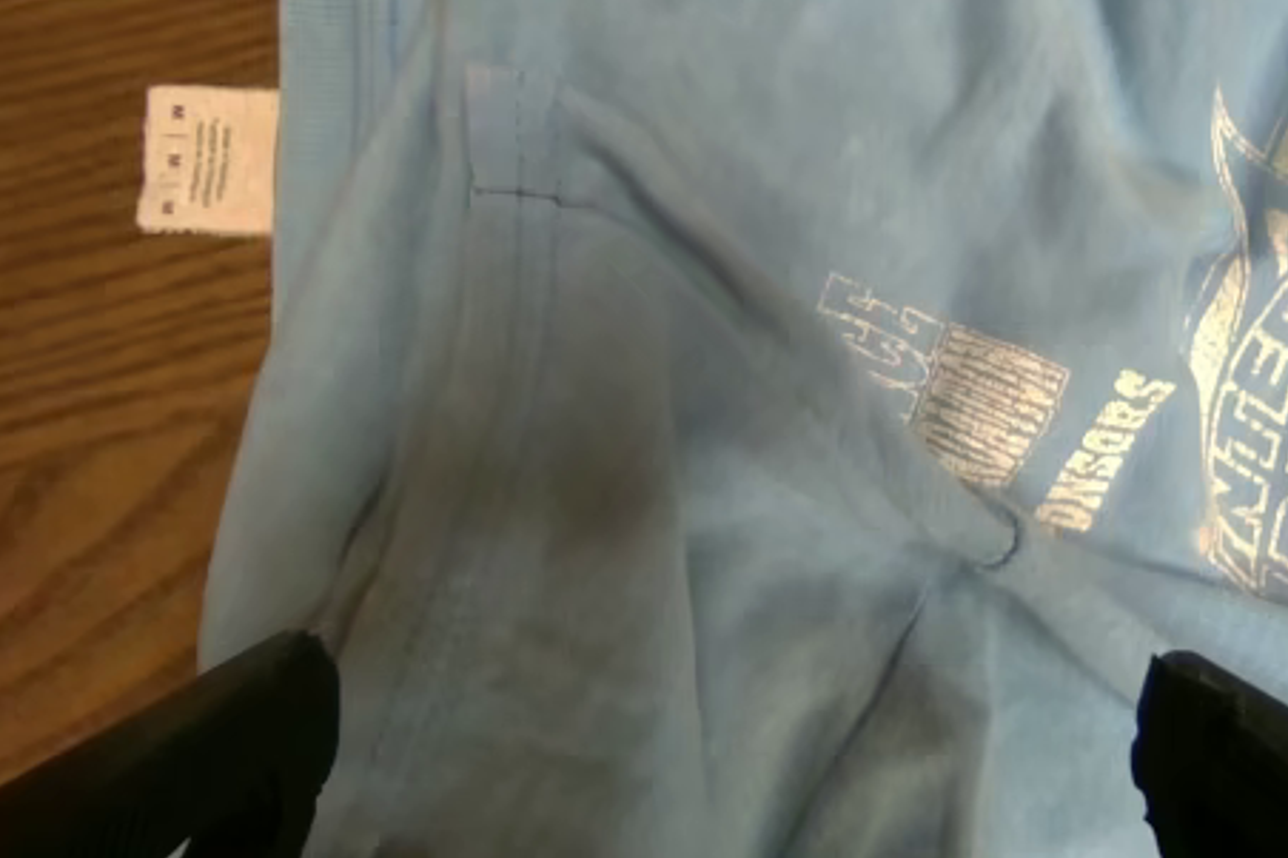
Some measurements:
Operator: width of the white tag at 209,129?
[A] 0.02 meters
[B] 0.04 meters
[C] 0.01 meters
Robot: [A] 0.02 meters
